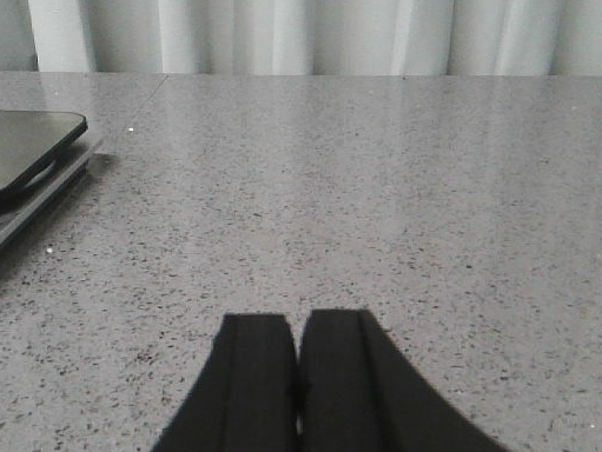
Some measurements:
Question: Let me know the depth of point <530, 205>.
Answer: That's 38 cm.

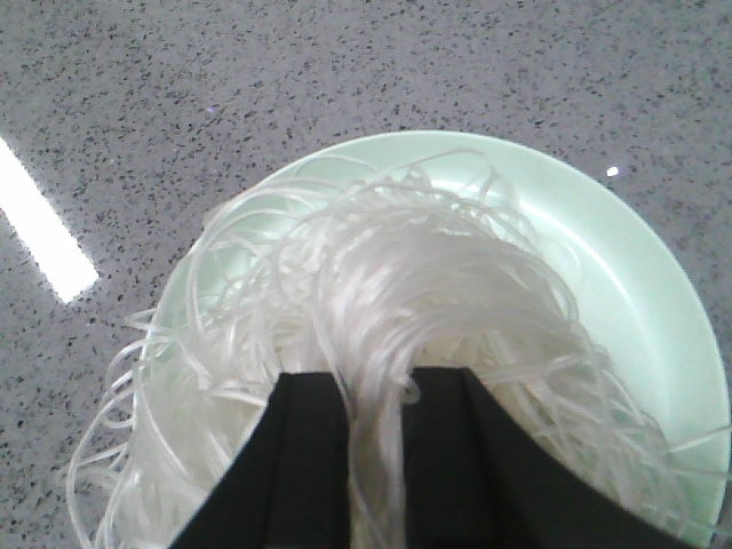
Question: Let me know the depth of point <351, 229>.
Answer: That's 15 cm.

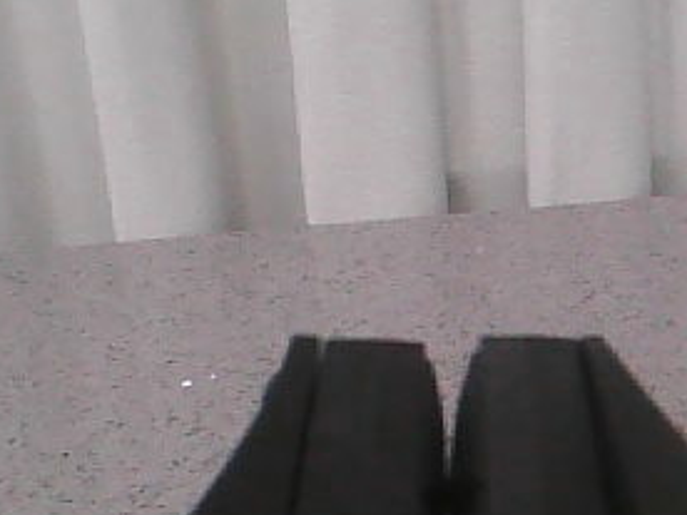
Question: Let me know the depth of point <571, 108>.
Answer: That's 69 cm.

